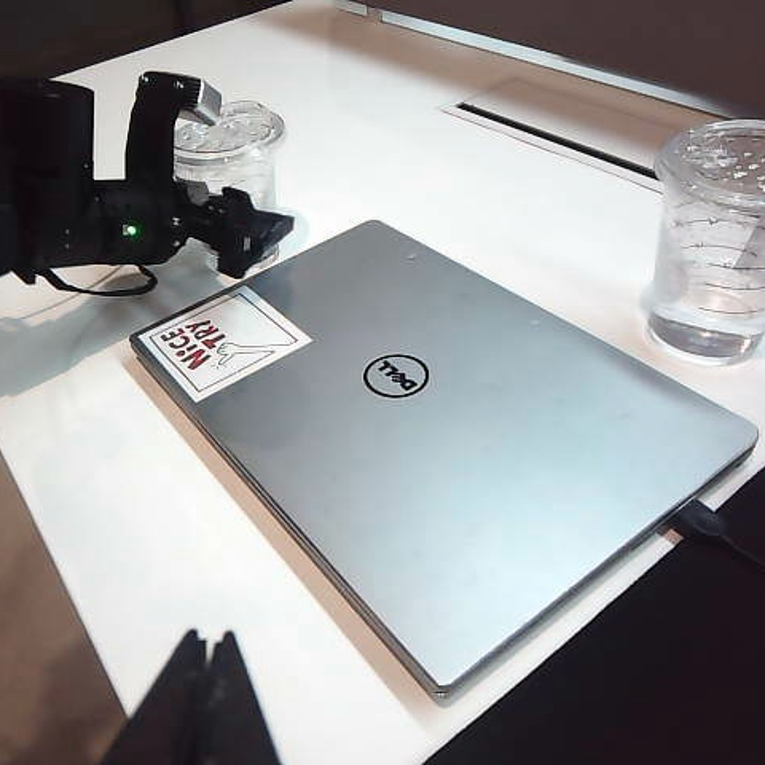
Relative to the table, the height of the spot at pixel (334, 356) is 1.8 cm.
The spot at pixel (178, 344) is 1.7 cm above the table.
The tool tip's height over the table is 23.5 cm.
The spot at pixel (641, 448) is 1.7 cm above the table.
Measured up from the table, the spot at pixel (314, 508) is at 1.6 cm.
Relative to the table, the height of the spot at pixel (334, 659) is 0.0 cm.
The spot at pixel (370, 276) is 1.8 cm above the table.
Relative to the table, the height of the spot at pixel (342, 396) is 1.7 cm.
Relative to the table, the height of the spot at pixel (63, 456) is 0.0 cm.
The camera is 32.5 cm above the table.
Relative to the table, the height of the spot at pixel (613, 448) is 1.7 cm.
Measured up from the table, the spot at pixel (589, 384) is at 1.9 cm.
